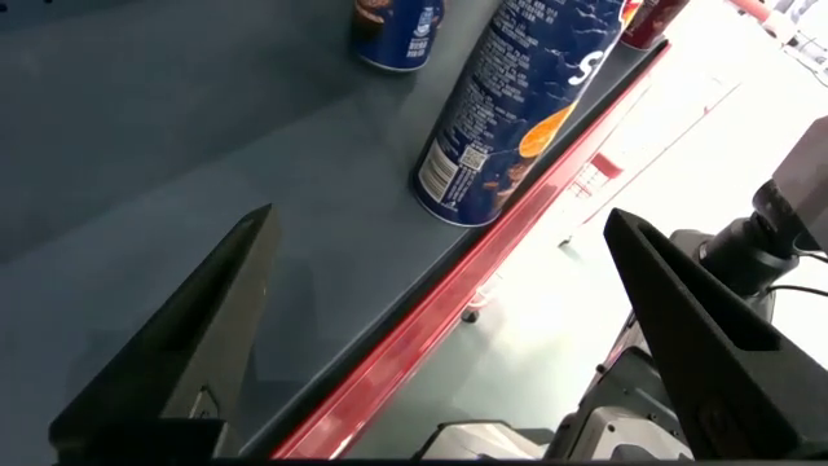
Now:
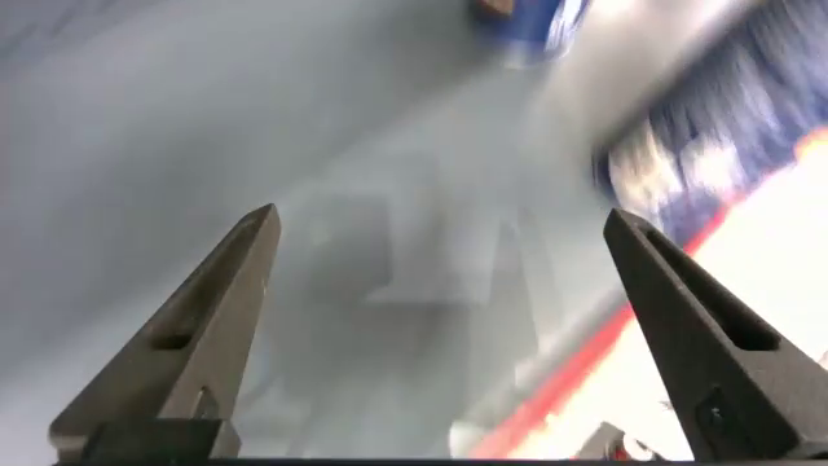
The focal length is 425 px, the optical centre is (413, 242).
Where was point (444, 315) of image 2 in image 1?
[317, 273]
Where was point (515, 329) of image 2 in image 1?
[375, 280]
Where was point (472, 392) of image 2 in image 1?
[343, 329]
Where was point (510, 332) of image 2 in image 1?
[371, 283]
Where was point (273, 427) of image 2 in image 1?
hidden
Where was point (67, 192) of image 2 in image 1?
out of view
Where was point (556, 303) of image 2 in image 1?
[406, 261]
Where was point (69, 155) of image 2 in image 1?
out of view
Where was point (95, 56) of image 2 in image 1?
out of view
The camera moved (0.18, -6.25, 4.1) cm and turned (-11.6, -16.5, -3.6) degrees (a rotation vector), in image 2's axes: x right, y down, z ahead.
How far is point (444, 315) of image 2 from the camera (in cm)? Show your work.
In image 1: (317, 273)
Lens distortion: small
With the camera's turn undone = (317, 273) rotated by (11.6, 16.5, 3.6) degrees = (442, 184)
Shift in y = 184 - 315 = -131 px
Pixels from centre = 184 - 242 = -58 px
Depth = (focal length × move down - pixels from centre × move ahead) / shift = (425 × (-6.25) - (-58) × 4.1) / (-131) = (-2656.25 - (-237.8)) / (-131) = -2418.45 / (-131) = 18.5 cm
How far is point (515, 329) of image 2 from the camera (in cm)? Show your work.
In image 1: (375, 280)
Lens distortion: small
With the camera's turn undone = (375, 280) rotated by (11.6, 16.5, 3.6) degrees = (499, 194)
Shift in y = 194 - 329 = -135 px
Pixels from centre = 194 - 242 = -48 px
Depth = (focal length × move down - pixels from centre × move ahead) / shift = (425 × (-6.25) - (-48) × 4.1) / (-135) = (-2656.25 - (-196.8)) / (-135) = -2459.45 / (-135) = 18.2 cm
